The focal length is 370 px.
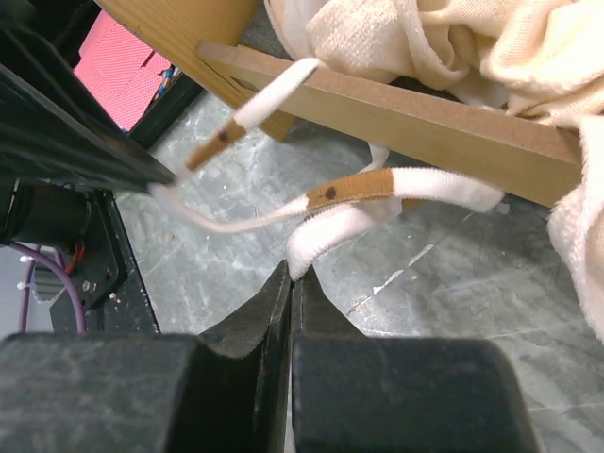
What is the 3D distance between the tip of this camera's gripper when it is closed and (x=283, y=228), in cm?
12.4

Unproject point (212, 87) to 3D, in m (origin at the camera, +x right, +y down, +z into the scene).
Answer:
(-0.059, -0.084, 0.227)

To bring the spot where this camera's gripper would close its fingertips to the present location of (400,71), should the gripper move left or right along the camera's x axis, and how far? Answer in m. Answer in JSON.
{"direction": "right", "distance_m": 0.042}

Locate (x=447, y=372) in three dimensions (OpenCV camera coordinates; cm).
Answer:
(1.2, 1.3, 3.2)

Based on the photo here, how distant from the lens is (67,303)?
1.228 feet

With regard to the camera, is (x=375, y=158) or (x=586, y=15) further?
(x=375, y=158)

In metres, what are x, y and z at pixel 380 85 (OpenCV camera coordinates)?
(0.028, -0.054, 0.144)

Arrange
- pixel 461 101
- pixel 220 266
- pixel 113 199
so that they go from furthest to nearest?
1. pixel 113 199
2. pixel 220 266
3. pixel 461 101

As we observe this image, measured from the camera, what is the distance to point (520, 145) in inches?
4.44

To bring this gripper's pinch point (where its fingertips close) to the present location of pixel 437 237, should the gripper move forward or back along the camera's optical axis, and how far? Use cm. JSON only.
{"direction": "forward", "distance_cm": 6.6}

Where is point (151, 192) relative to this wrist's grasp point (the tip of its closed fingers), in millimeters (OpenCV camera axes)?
(-63, -33, 11)

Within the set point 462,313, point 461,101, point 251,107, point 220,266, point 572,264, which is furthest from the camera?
point 220,266

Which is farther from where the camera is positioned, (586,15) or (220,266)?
(220,266)

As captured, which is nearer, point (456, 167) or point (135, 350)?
point (135, 350)

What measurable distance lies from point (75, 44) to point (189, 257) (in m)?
0.347

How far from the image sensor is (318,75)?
160 millimetres

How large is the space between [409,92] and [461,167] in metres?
0.037

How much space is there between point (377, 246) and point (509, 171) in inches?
4.44

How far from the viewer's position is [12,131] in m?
0.114

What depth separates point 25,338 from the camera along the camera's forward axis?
3.4 cm

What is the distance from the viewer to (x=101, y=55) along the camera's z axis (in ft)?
1.368

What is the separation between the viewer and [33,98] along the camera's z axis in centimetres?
11.3

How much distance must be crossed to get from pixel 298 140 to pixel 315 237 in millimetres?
183

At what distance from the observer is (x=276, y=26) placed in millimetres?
187

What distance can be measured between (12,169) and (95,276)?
26.7cm

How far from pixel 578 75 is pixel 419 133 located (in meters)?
0.055

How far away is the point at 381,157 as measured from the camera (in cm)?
19.9
